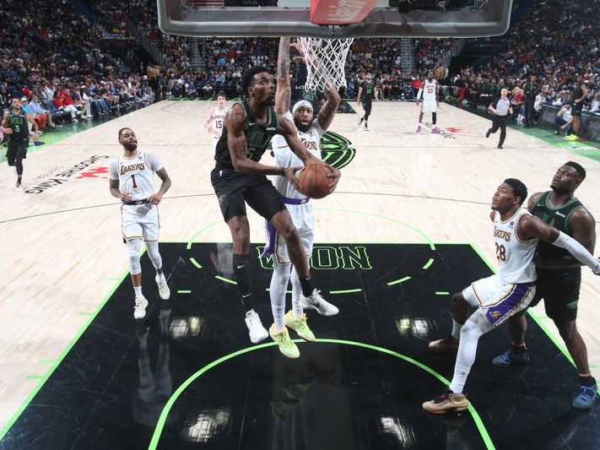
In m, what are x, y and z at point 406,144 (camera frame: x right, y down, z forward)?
(2.80, -2.11, 13.86)

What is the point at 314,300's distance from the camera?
14.9ft

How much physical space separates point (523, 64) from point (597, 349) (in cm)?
2478

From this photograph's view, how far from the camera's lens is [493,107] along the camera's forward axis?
12.8 m

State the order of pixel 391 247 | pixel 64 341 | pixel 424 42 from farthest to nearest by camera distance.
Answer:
pixel 424 42 > pixel 391 247 > pixel 64 341

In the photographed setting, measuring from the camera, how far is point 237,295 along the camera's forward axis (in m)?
5.41

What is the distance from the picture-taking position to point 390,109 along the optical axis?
70.8 ft

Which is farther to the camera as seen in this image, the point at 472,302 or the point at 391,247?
the point at 391,247

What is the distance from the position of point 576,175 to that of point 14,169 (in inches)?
416

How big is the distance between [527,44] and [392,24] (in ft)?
89.3

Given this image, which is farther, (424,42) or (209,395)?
(424,42)

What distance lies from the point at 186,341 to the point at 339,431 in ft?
5.45

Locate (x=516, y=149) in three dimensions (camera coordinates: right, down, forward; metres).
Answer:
(5.54, -1.94, 13.45)

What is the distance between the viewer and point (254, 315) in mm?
4135

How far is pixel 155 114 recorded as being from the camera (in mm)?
19548

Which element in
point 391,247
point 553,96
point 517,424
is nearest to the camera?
point 517,424

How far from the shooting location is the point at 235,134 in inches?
146

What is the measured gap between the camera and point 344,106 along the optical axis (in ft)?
73.1

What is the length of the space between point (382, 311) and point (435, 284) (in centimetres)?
90

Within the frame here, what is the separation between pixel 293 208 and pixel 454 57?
2845 centimetres

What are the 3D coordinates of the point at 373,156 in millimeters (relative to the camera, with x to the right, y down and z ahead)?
(1729, -1610, 12377)

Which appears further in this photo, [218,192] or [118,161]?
[118,161]

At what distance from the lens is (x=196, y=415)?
12.0 feet
